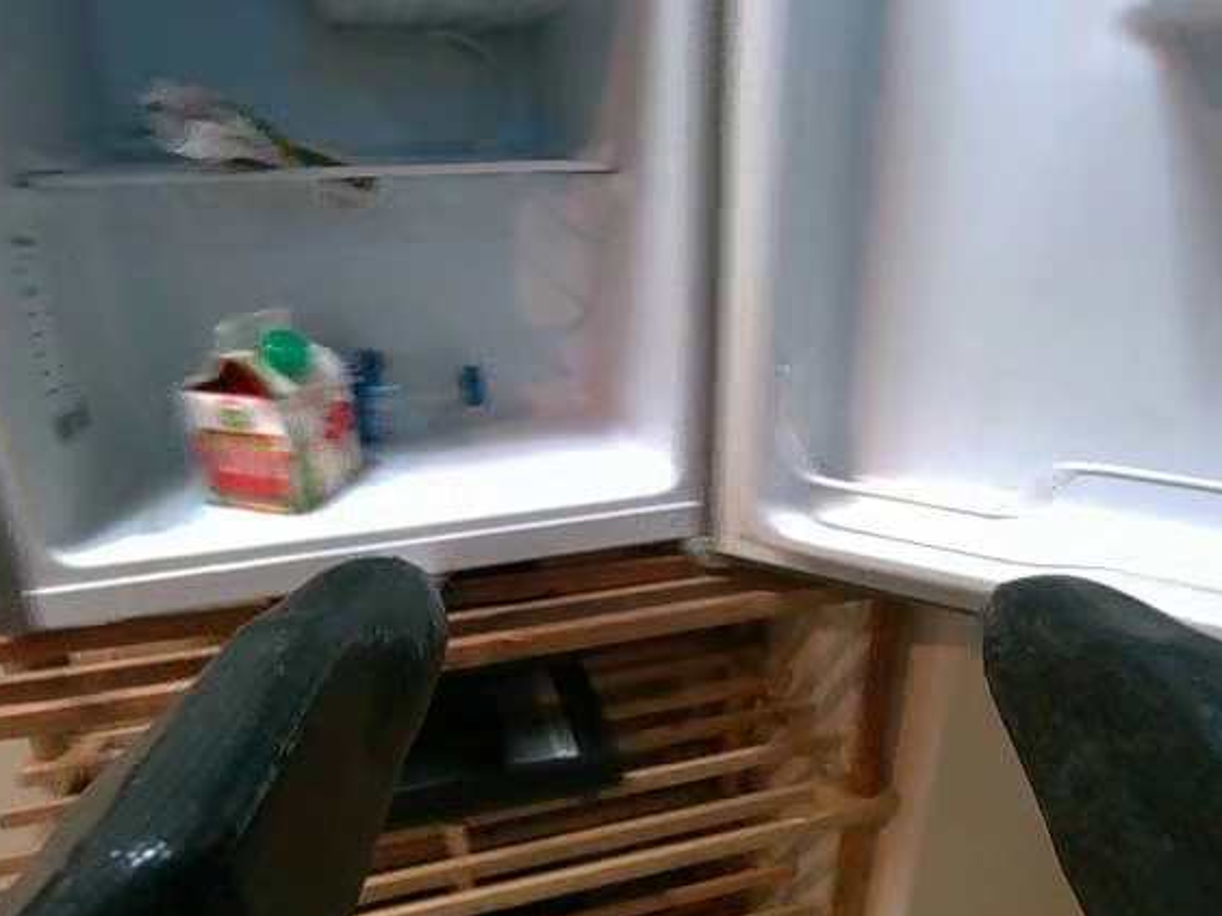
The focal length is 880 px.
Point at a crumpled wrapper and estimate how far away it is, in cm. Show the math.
Pixel: (213, 133)
Opposite edges: (226, 166), (252, 111)
Size in the image = sqrt((252 - 226)^2 + (166 - 111)^2) = 61 px
Real size ≈ 3.3 cm
Distance = focal length * real size / size in the image = 880 * 3.3 / 61 = 47.6 cm
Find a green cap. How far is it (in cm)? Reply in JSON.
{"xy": [285, 352], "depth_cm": 50.7}
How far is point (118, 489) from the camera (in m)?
0.531
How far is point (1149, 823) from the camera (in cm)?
7.2
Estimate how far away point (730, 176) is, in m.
0.429
